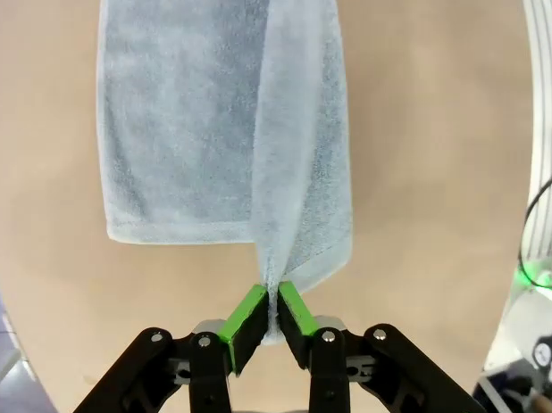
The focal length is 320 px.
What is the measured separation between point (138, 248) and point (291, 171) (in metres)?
0.164

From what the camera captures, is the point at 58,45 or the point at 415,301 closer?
the point at 58,45

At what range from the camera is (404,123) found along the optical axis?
241 millimetres

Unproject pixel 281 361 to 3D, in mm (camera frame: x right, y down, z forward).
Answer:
(6, 156, 300)

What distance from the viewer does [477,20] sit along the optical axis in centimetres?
21.5

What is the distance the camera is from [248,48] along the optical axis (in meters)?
0.223

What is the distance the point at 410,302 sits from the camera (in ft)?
0.938

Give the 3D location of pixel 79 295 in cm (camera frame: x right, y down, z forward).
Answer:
(-19.8, 8.9, 27.8)

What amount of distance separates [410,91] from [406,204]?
0.094 metres

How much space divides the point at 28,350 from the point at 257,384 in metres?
0.302

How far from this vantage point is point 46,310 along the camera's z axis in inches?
11.17

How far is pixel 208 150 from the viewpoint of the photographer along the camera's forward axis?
24.4 centimetres

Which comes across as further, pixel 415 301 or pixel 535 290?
pixel 535 290

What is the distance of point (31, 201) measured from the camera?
9.88 inches

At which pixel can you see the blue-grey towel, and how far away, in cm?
(212, 128), 23.9 cm

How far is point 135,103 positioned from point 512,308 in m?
0.626

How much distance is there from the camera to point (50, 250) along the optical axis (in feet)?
0.868

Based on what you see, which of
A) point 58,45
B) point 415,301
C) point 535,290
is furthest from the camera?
point 535,290
